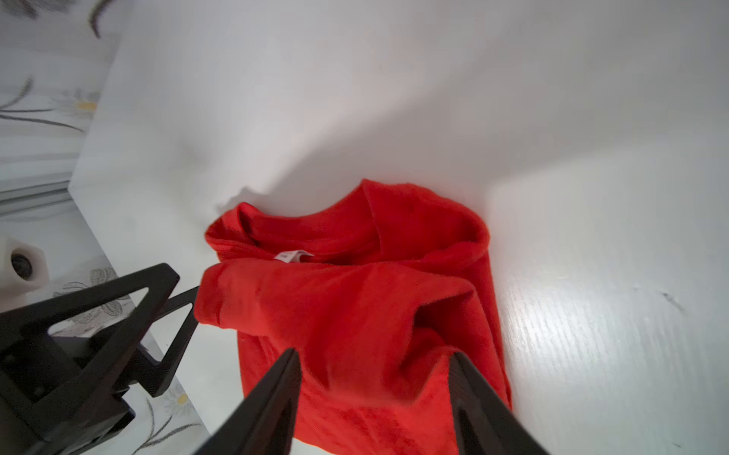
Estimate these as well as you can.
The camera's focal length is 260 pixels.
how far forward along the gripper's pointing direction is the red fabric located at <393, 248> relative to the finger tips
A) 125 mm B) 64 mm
B
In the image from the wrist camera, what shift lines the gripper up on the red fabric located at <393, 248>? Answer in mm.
15 mm right, 10 mm up
